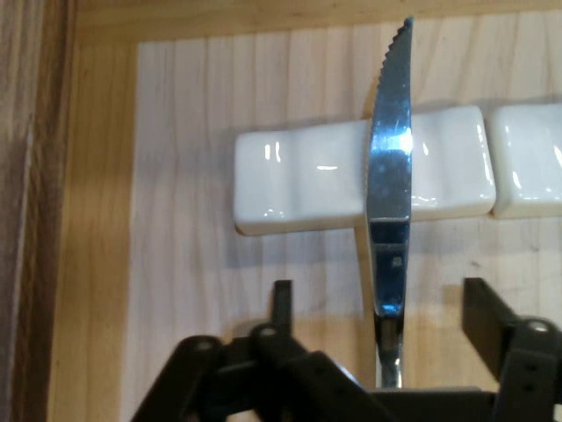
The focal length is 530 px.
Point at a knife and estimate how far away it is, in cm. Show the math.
Location: (389, 175)
Endpoints: (366, 202), (410, 202)
Span in pixels = 410 − 366 = 44 px
Real span ≈ 1.8 cm
Distance = focal length × real span ÷ span in pixels = 530 × 1.8 ÷ 44 = 21.7 cm
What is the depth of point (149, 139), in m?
0.277
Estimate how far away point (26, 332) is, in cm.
14.6
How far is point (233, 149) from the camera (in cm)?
26.9
